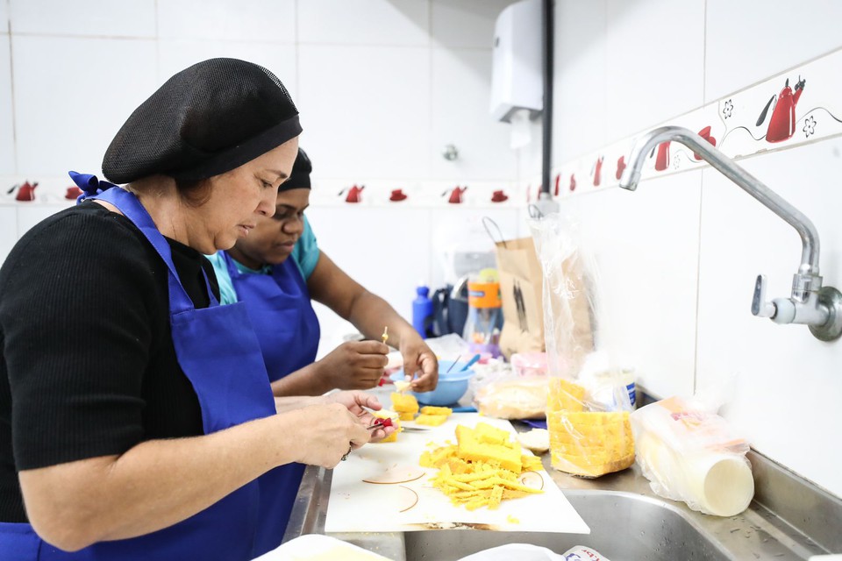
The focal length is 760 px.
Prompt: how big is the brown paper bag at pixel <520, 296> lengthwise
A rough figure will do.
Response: ~1 ft.

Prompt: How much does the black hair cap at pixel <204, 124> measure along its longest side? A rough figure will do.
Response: ~1 ft.

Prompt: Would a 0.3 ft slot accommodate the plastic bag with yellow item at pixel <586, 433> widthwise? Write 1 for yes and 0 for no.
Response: 0

